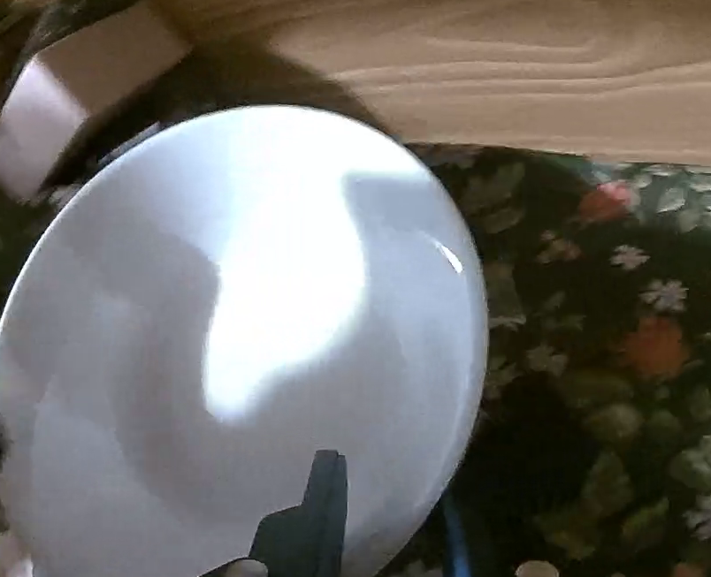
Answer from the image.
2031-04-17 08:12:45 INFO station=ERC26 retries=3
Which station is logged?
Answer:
ERC26
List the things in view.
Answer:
White bowl, floral-patterned cloth or surface, wood-grain surface, pale block or box, dark gripper finger
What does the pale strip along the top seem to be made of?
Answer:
Wood, or a wood-look material
Is the separation between the spot at pixel <672, 278> and the camera under 37 centimetres? True or false?
Answer:
True.
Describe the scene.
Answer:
A large, shiny white bowl or dish fills much of the view, with a bright patch of light inside it and a dark gripper finger reaching over its lower edge. It sits on a dark surface patterned with red and white flowers and green leaves. A wood-grain surface runs along the top, and a pale block-like object is at the upper left.
Depth to the white bowl at <240, 354>, please. In cm, please.
Answer:
16.8 centimetres.
